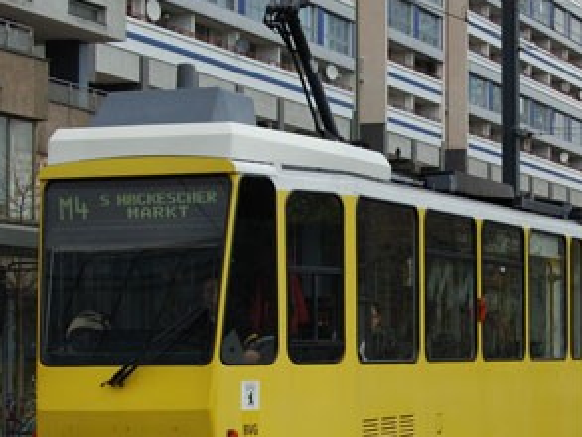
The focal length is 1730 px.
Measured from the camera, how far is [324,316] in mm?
12819

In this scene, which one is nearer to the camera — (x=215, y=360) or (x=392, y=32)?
(x=215, y=360)

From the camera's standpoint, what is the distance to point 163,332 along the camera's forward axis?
1228 centimetres

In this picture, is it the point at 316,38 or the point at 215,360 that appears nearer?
the point at 215,360

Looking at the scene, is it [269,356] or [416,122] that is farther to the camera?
[416,122]

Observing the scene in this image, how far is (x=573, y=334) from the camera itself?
17989 millimetres

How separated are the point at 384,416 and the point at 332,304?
1.22m

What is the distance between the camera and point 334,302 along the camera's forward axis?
1290 centimetres

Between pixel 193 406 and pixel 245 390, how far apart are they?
0.38 m

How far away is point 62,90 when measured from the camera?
1615 inches

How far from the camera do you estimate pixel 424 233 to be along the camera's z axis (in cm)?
1423

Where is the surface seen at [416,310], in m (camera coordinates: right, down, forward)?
(1.02, 0.75, 14.10)

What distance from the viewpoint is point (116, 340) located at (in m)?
12.5

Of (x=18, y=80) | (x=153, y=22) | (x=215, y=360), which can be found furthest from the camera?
(x=153, y=22)

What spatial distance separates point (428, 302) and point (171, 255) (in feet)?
9.27

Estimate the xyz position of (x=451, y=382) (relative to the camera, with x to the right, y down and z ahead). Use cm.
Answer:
(138, 141, 1483)

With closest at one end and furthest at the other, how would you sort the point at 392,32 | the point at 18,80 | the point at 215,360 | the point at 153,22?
the point at 215,360, the point at 18,80, the point at 153,22, the point at 392,32

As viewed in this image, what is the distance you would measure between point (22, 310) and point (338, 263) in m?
7.75

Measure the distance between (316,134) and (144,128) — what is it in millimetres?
1946

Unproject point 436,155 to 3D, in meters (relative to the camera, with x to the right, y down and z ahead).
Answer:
(6.57, -2.85, 78.40)

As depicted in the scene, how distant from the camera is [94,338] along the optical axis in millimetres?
12553

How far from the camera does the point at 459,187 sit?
15533 mm

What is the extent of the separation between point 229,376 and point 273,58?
5325 centimetres
